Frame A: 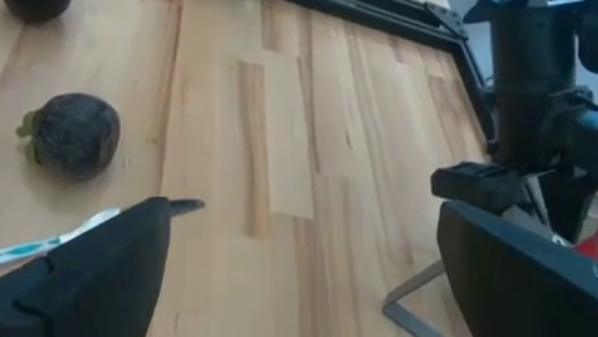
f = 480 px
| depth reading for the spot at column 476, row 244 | 9.4 cm |
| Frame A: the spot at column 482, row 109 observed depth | 62.7 cm |
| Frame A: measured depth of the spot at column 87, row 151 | 32.0 cm |
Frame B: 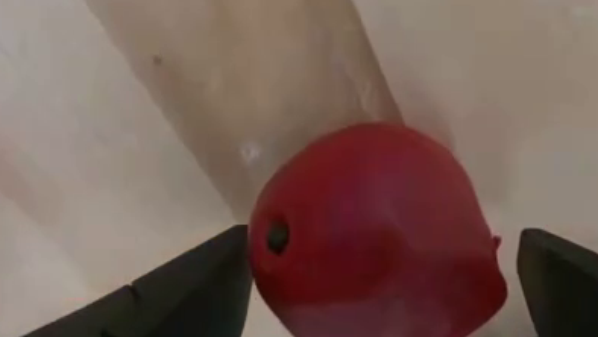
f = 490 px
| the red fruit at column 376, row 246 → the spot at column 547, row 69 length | 4.9 cm |
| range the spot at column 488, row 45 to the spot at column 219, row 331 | 7.1 cm |
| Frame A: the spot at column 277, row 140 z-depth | 45.8 cm |
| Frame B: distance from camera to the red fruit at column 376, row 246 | 8.2 cm |
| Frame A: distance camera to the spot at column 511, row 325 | 8.4 cm |
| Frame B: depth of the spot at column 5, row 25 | 9.8 cm |
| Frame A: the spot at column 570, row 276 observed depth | 7.3 cm |
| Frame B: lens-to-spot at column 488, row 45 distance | 9.0 cm |
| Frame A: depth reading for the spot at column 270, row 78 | 50.3 cm |
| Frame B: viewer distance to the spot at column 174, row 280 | 7.9 cm |
